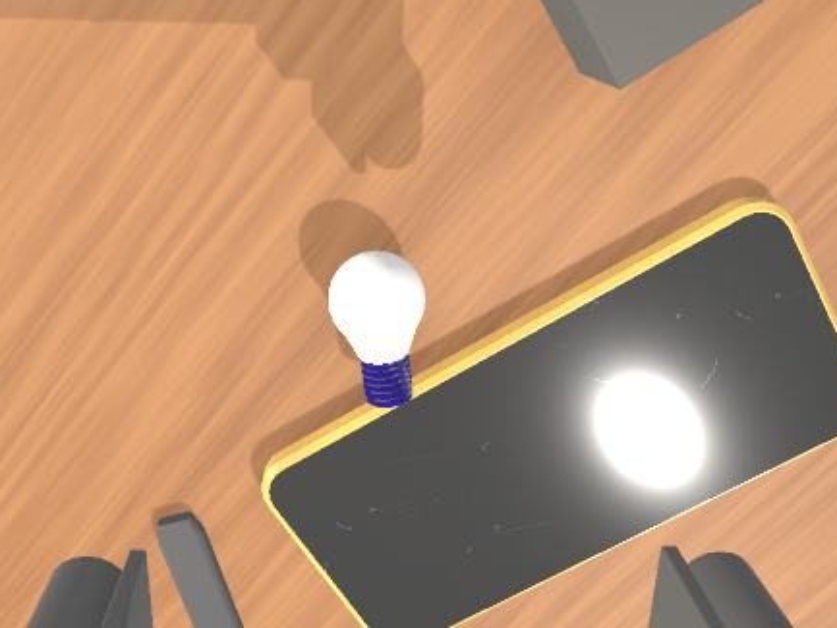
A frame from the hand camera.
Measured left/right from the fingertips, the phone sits 0.050 m to the right.
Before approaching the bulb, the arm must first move 0.001 m to the left and 0.020 m up.
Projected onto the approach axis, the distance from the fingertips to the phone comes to 0.080 m.
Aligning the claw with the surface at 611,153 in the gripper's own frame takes 0.054 m to the right and 0.053 m up.
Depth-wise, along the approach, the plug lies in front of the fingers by 0.084 m.
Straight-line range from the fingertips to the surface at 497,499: 0.093 m.
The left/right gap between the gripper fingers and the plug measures 0.050 m to the left.
